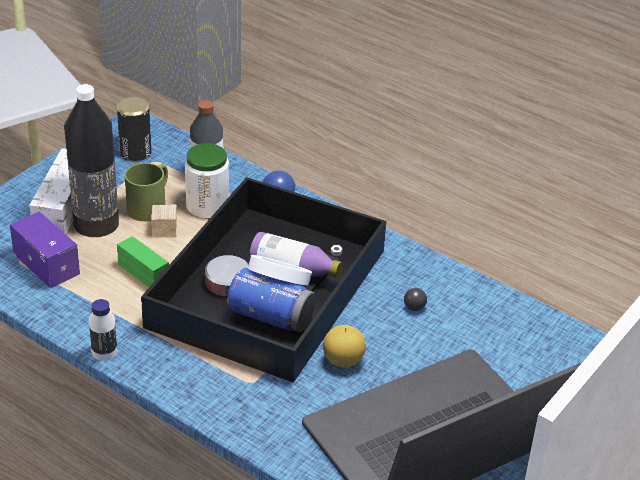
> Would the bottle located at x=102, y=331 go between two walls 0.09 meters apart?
Yes
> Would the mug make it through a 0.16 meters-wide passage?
Yes
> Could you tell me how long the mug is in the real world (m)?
0.12
